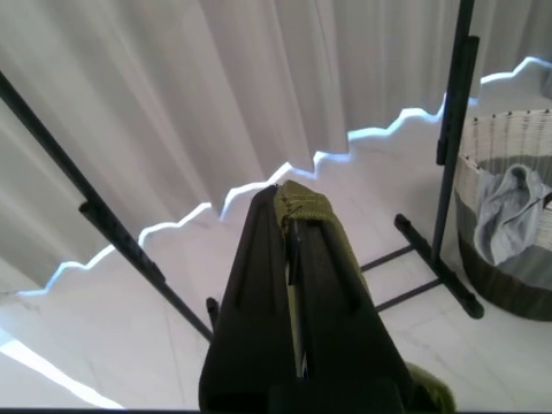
Depth ordering question: the point at column 239, row 179 in front of the point at column 372, row 259 relative to the camera? No
Give me the range from the camera to the point at column 301, row 58. In metres, please. Somewhere near 1.28 m.
Camera-to-point at column 21, row 244 range? In metres, please. 1.36 m or so.
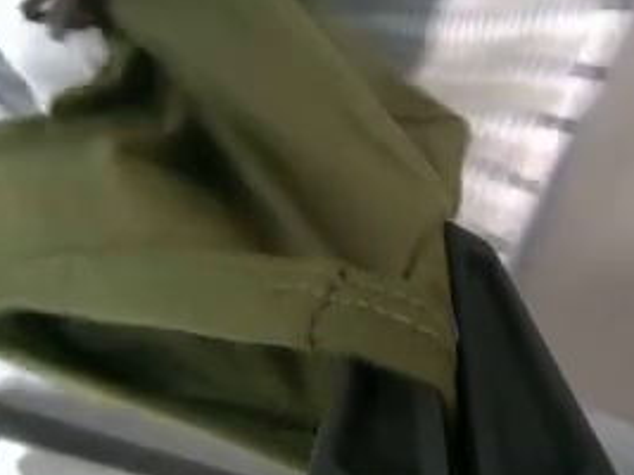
Depth ordering question: the point at column 105, row 440 in front of the point at column 582, row 269 relative to the camera? Yes
Give me the range from the camera to the point at column 632, row 412. In metres, please. Somewhere near 0.85 m.
Camera-to-point at column 473, row 77 range? In metres, please. 0.44 m or so.
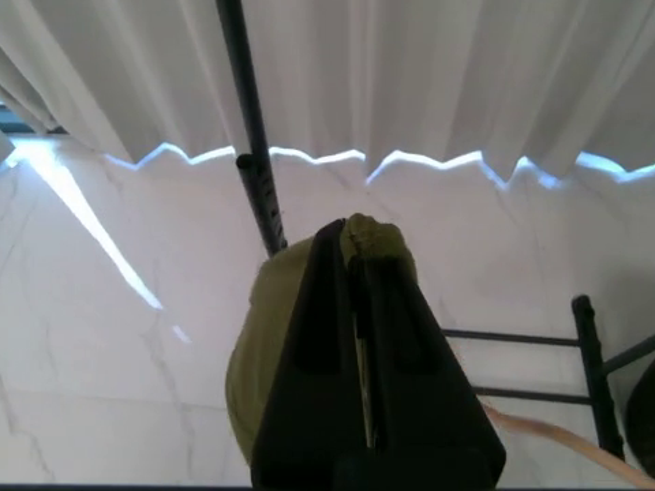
Depth ordering question: the point at column 640, row 209 in front of the point at column 550, row 23 relative to the camera? No
Give me the range from the camera to the point at column 534, row 347. In metres, please. Somewhere near 1.15 m.
Camera-to-point at column 430, row 276 range? In metres, please. 1.27 m or so.
